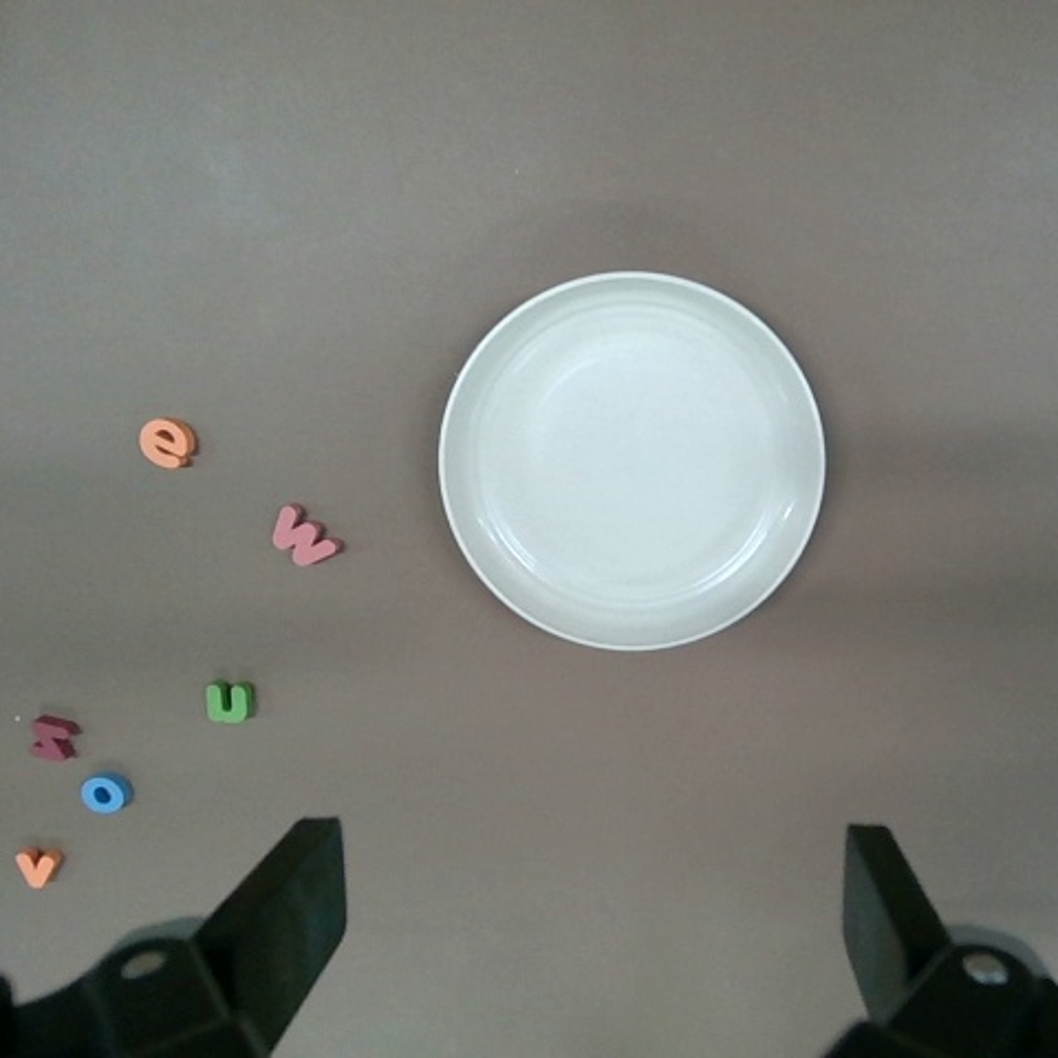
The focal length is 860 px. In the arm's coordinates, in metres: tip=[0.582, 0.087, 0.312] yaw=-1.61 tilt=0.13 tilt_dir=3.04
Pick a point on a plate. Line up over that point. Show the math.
Plate: at (631, 457)
Going straight down, the gripper lands at: (636, 503)
Offset right in the picture: about -0.003 m
Offset up in the picture: about 0.026 m
Picture right, in the arm's axes = (cos(yaw), sin(yaw)) = (cos(-1.61), sin(-1.61)) = (-0.039, -0.999)
Picture up, in the arm's axes = (-sin(yaw), cos(yaw)) = (0.999, -0.039)
Move = offset right * picture right + offset up * picture up = -0.003 * (-0.039, -0.999) + 0.026 * (0.999, -0.039) = (0.026, 0.002) m
Goal = tip + move = (0.582, 0.087) + (0.026, 0.002) = (0.608, 0.089) m
Distance to move = sqrt(0.026^2 + 0.002^2) = 0.026 m
Lined up before the move (within 0.02 m)? 0.026 >= 0.02, so no
